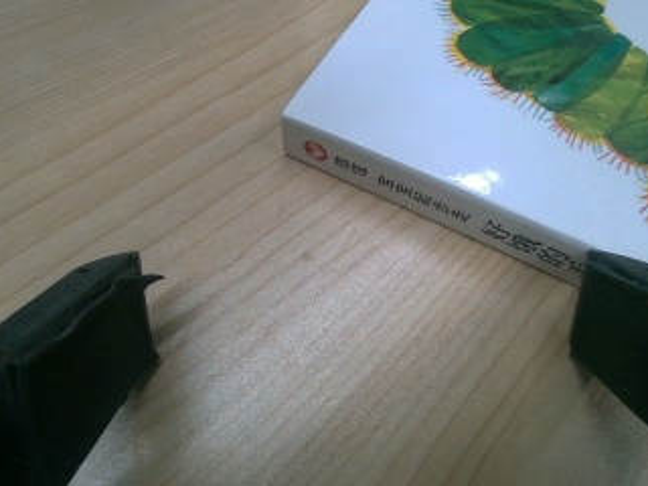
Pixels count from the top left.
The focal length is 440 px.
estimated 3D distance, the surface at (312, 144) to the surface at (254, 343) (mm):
49
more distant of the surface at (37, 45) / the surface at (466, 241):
surface at (37, 45)
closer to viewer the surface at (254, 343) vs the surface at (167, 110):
surface at (254, 343)
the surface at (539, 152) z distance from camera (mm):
99
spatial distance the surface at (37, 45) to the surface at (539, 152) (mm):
149
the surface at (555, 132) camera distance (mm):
101
